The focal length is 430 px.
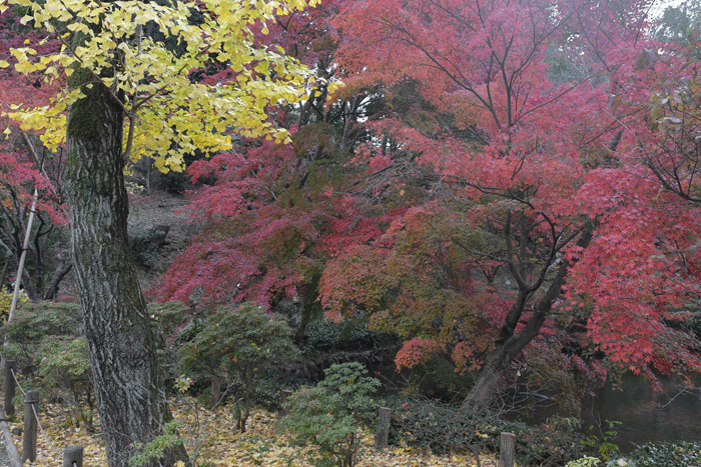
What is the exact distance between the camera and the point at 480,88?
7.76m

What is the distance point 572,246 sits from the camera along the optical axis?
5.08 m

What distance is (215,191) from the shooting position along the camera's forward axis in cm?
912

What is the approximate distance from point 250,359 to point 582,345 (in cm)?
563

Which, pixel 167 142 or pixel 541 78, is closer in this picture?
pixel 167 142

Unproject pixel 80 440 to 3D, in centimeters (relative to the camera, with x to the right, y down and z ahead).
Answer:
(-330, 254, 527)

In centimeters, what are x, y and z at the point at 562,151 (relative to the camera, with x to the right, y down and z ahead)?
(277, -107, 564)

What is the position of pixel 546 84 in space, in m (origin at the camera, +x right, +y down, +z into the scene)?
(3.25, -2.48, 7.15)

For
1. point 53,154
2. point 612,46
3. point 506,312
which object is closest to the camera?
point 612,46

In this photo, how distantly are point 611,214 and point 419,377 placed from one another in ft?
19.9

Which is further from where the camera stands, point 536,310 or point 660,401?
point 660,401

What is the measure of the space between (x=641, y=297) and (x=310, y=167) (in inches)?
233

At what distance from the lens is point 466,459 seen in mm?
5383

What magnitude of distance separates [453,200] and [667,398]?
833 cm

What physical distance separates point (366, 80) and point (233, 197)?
3.37m

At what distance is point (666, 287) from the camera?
435 centimetres

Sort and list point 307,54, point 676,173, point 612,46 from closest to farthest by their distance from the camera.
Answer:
point 676,173 → point 612,46 → point 307,54

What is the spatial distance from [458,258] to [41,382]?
631cm

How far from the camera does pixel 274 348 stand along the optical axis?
5574 millimetres

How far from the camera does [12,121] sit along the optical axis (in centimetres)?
653

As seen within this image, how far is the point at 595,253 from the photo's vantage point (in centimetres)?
439

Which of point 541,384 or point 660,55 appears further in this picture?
point 541,384

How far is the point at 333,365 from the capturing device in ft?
15.2
